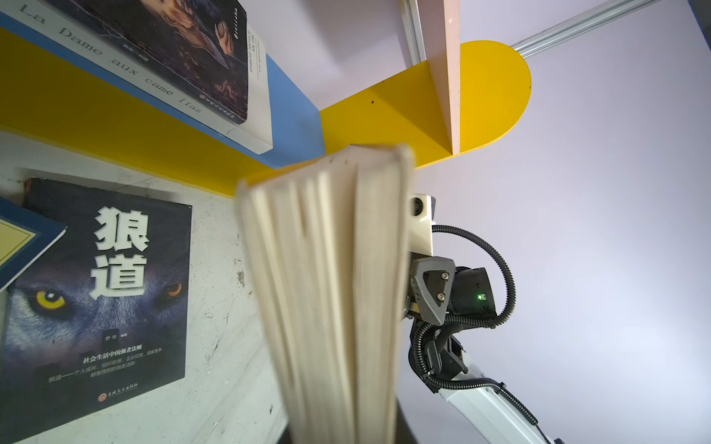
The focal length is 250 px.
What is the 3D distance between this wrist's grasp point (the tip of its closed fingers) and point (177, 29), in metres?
0.286

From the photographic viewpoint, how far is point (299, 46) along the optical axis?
1.727ft

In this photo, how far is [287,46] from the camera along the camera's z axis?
1.709ft

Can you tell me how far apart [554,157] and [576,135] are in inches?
2.56

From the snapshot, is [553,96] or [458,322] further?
[553,96]

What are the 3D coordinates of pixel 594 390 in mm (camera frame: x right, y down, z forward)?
(561, 366, 570)

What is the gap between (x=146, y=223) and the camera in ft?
1.015

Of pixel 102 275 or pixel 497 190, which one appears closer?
pixel 102 275

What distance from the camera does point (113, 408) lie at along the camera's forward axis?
0.853 feet

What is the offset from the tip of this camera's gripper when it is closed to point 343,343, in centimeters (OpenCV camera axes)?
(-0.1, -2.2, -3.2)

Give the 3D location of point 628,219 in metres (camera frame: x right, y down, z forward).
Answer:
(0.632, 0.002, 0.564)

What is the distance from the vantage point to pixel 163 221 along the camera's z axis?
0.325 meters

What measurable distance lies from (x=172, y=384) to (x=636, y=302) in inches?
35.05

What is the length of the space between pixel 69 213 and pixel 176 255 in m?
0.108

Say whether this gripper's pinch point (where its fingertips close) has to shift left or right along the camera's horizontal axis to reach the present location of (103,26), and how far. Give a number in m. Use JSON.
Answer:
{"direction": "left", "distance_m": 0.167}

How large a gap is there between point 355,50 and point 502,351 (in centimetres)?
77.9

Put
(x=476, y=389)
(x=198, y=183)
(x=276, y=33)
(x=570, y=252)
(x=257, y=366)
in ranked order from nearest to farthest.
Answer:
(x=476, y=389) → (x=198, y=183) → (x=257, y=366) → (x=276, y=33) → (x=570, y=252)

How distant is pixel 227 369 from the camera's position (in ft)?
1.267

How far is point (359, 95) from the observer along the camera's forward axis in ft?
1.805

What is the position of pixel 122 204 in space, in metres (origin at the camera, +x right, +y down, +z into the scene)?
(-0.265, -0.016, 0.292)

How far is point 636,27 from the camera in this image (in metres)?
0.574

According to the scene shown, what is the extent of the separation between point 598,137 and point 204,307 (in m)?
0.890

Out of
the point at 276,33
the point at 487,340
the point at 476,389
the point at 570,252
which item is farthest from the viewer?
the point at 487,340

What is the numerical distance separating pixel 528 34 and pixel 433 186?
0.417m

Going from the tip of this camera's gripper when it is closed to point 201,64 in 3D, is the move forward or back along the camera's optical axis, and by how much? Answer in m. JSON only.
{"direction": "forward", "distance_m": 0.144}

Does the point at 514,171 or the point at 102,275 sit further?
the point at 514,171

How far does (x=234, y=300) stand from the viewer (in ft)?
1.399
